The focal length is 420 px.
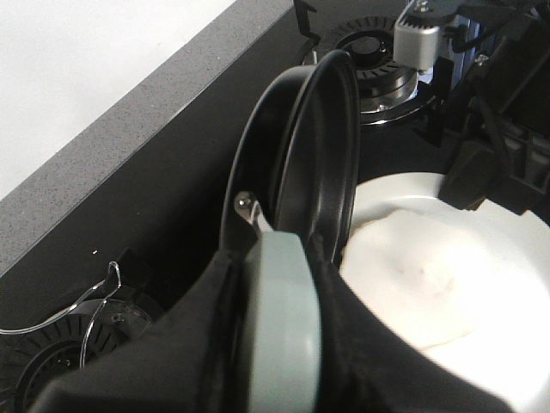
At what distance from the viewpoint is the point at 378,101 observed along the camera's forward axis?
0.453 meters

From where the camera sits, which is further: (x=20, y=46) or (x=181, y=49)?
(x=181, y=49)

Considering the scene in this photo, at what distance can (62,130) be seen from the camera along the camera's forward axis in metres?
0.520

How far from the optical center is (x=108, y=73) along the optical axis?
53.3cm

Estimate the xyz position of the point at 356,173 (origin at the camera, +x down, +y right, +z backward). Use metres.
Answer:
(-0.010, 0.056, -0.295)

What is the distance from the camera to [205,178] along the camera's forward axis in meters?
0.458

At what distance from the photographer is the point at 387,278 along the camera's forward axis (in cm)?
30.2

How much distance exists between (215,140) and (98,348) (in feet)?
0.824

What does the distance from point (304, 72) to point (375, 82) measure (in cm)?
28.7

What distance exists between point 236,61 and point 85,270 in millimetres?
332

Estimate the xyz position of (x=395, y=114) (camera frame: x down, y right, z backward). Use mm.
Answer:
(-76, 126, -443)

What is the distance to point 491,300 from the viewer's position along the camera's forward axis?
292mm

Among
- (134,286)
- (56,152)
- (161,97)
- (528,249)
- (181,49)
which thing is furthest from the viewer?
(181,49)

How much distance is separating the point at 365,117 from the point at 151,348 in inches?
16.25

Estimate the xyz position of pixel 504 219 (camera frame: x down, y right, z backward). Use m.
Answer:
(0.024, 0.166, -0.309)

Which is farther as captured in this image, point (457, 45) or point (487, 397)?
point (457, 45)

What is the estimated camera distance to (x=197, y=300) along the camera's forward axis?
86 mm

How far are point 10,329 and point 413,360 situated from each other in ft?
1.396

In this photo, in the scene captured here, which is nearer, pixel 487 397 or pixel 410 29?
pixel 487 397

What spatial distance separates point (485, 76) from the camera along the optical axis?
253mm

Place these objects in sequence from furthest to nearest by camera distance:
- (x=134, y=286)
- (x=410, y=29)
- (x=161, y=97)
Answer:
(x=161, y=97) > (x=134, y=286) > (x=410, y=29)

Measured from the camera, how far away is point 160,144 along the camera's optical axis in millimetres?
509

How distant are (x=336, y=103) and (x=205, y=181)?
0.230 m
